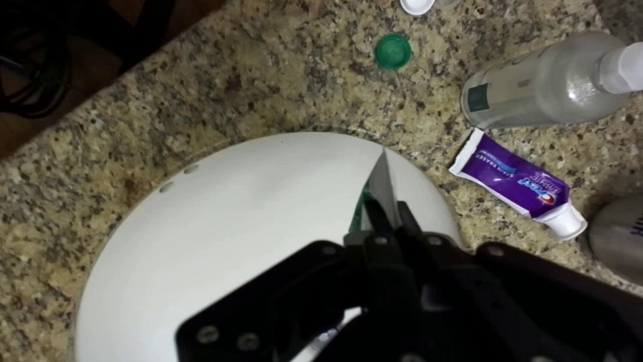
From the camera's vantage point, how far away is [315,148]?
13.58 inches

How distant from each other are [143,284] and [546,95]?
371 mm

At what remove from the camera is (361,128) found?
34.9 centimetres

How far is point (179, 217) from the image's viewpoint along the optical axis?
34.4cm

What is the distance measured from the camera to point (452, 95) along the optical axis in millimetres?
355

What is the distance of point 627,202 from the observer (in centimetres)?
35.8

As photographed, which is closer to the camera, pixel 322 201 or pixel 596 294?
pixel 596 294

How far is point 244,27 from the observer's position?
12.73 inches

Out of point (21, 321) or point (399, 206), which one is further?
point (21, 321)

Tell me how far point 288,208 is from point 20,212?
23.4 cm

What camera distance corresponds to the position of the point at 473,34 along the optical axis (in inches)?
13.78

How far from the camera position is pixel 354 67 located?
0.340 meters

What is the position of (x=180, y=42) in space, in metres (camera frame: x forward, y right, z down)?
(0.320, -0.122, -0.122)

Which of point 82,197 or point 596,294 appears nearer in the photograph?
point 596,294

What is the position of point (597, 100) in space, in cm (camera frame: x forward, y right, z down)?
(22.5, 16.9, -5.0)

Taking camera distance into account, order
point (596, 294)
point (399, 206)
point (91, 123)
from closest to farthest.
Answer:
point (596, 294) < point (399, 206) < point (91, 123)

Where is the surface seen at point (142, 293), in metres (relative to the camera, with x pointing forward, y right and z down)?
(0.354, -0.171, 0.106)

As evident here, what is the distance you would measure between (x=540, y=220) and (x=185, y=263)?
34.0cm

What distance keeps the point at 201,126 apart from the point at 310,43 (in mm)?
123

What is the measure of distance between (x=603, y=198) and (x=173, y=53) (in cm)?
44.4

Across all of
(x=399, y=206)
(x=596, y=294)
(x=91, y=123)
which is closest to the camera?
(x=596, y=294)

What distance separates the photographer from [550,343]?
75 mm

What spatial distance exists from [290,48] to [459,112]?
0.172 m
